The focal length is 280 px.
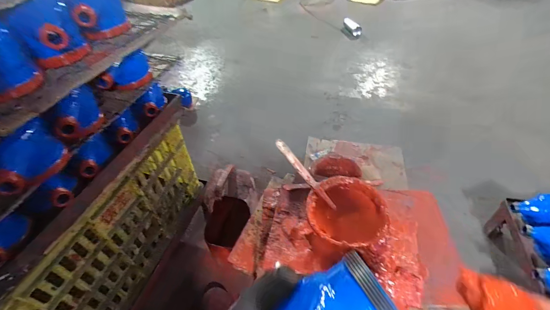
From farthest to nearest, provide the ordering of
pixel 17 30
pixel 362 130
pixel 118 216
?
pixel 362 130
pixel 118 216
pixel 17 30

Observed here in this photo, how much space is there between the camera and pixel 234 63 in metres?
2.424

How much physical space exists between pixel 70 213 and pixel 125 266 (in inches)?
10.09

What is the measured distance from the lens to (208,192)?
791 mm

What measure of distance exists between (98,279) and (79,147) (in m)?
0.327

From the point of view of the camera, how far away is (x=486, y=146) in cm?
129.3

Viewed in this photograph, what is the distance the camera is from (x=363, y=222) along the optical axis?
1.652 feet

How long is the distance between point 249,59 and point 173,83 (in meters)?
0.675

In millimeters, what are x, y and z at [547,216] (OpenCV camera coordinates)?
(745, 169, 757)

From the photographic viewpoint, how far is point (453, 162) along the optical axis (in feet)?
4.497

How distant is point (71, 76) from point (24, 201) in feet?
0.670

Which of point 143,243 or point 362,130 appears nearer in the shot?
point 143,243

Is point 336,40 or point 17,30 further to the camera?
point 336,40

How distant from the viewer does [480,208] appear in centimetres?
100.6

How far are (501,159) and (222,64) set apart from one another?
83.02 inches

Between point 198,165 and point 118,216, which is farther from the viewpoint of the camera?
point 198,165

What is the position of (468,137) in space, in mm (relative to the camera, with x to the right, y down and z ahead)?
(955, -87, 1364)

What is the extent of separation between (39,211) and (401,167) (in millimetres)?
1166

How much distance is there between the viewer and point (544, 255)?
740mm

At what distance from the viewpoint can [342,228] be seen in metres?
0.497

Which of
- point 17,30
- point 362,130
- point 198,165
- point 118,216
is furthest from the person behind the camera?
point 362,130

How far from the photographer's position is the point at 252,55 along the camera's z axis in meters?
2.421

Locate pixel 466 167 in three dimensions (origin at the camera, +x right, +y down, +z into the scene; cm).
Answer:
(91.8, 5.8, 132.5)
